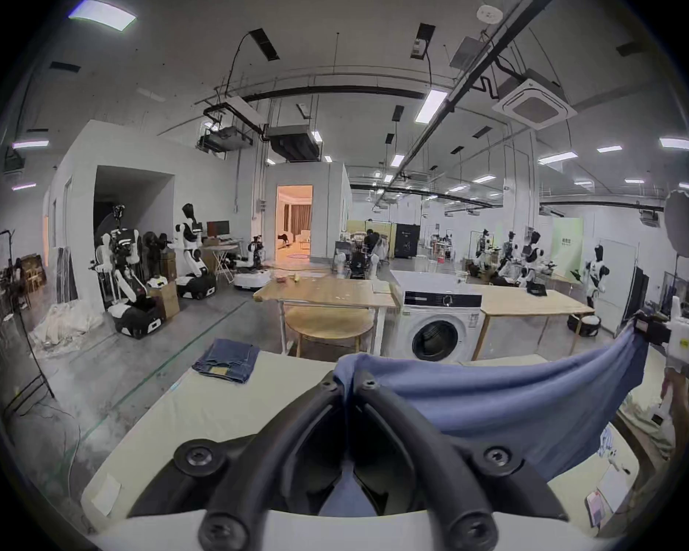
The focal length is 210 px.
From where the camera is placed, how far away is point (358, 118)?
239.65 inches

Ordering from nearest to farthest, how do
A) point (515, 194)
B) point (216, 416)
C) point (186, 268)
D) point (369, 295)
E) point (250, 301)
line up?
point (216, 416), point (369, 295), point (250, 301), point (186, 268), point (515, 194)

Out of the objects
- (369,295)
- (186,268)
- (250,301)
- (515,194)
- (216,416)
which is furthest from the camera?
(515,194)

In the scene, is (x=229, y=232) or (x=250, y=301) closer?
(x=250, y=301)

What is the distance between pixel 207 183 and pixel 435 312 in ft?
18.360

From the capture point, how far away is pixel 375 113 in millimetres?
5676

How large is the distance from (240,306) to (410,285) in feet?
8.183

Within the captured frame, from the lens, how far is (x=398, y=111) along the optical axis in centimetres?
536.1

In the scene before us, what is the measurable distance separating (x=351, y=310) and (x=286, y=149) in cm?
464.3

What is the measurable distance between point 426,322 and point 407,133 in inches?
331.21

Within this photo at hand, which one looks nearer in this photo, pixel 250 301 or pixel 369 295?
pixel 369 295

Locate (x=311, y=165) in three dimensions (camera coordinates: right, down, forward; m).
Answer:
(-0.966, -3.262, 5.618)

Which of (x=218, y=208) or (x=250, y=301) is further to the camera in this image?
(x=218, y=208)

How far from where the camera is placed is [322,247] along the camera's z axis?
20.104 ft

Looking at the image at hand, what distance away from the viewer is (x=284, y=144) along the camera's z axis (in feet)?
14.272

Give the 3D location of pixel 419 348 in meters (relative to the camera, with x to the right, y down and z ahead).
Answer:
(0.541, 0.526, 1.384)

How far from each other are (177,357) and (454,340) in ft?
7.967

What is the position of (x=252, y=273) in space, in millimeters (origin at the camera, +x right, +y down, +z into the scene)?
(-1662, -47, 3546)

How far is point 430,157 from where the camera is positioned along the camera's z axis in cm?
768.0

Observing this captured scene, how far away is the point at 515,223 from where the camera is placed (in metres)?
4.750

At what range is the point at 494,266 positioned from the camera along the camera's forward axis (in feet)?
16.355

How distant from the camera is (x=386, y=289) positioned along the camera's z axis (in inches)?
62.68

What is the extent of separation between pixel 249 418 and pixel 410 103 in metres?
7.498
